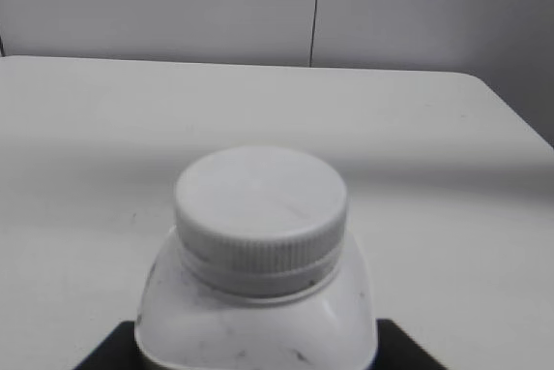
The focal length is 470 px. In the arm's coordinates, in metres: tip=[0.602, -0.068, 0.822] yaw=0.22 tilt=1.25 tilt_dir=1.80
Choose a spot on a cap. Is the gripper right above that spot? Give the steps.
Cap: at (261, 218)
Spot straight below the gripper: (253, 342)
Gap right in the picture ≈ 0.002 m
Gap up in the picture ≈ -0.001 m
Picture right, in the arm's axes = (cos(yaw), sin(yaw)) = (cos(0.22), sin(0.22)) = (0.976, 0.218)
Picture up, in the arm's axes = (-sin(yaw), cos(yaw)) = (-0.218, 0.976)
Move = gap right * picture right + gap up * picture up = 0.002 * (0.976, 0.218) + (-0.001) * (-0.218, 0.976) = (0.002, -0.001) m
Target = tip + move = (0.602, -0.068) + (0.002, -0.001) = (0.604, -0.069) m
Distance to move = sqrt(0.002^2 + (-0.001)^2) = 0.002 m
Lined up (within 0.02 m)? 0.002 < 0.02, so yes
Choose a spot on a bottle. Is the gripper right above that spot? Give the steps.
Bottle: at (256, 368)
Spot straight below the gripper: (253, 342)
Gap right in the picture ≈ 0.000 m
Gap up in the picture ≈ -0.017 m
Picture right, in the arm's axes = (cos(yaw), sin(yaw)) = (cos(0.22), sin(0.22)) = (0.976, 0.218)
Picture up, in the arm's axes = (-sin(yaw), cos(yaw)) = (-0.218, 0.976)
Move = gap right * picture right + gap up * picture up = 0.000 * (0.976, 0.218) + (-0.017) * (-0.218, 0.976) = (0.004, -0.017) m
Target = tip + move = (0.602, -0.068) + (0.004, -0.017) = (0.606, -0.085) m
Distance to move = sqrt(0.004^2 + (-0.017)^2) = 0.017 m
Lined up (within 0.02 m)? 0.017 < 0.02, so yes
